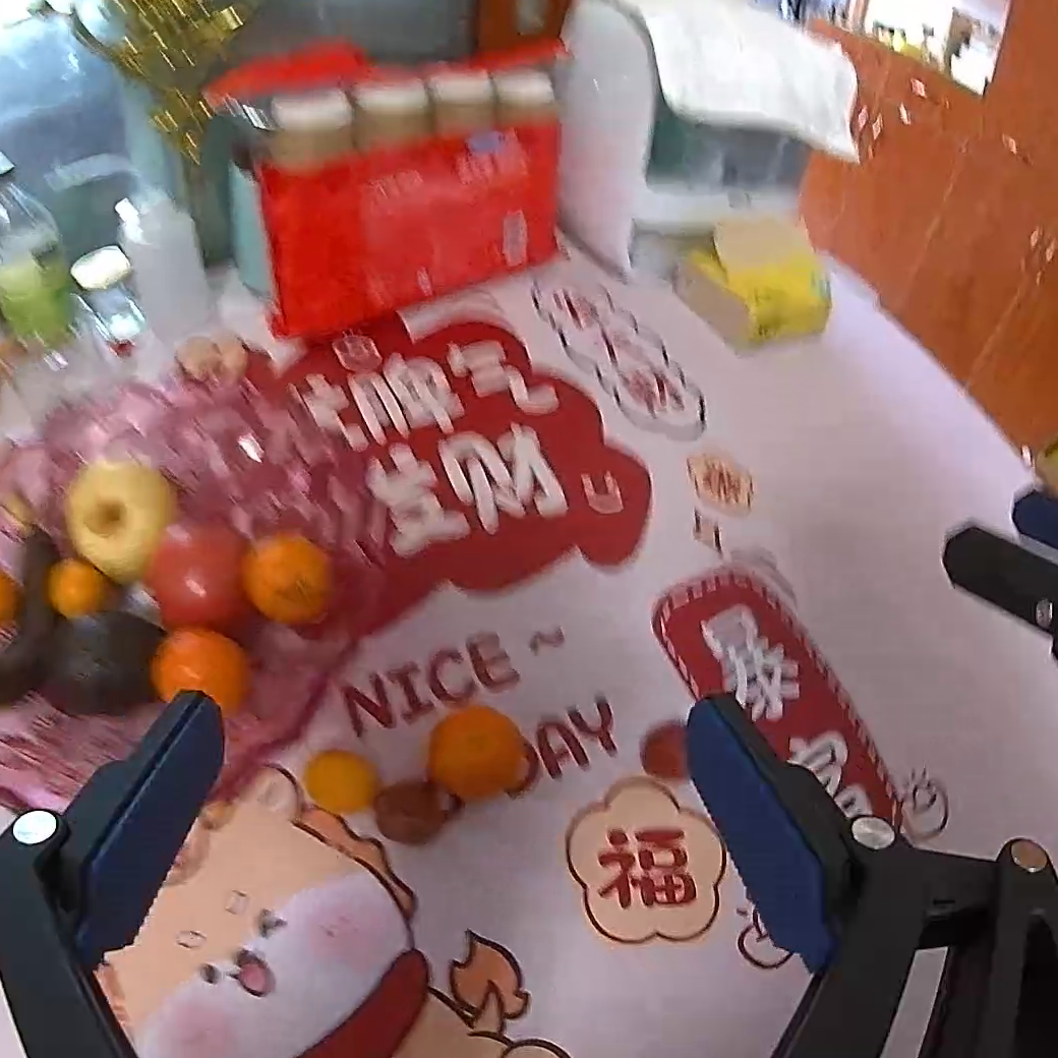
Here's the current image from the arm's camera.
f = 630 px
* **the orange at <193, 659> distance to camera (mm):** 262
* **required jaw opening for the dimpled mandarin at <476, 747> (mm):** 44
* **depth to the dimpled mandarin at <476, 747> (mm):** 270
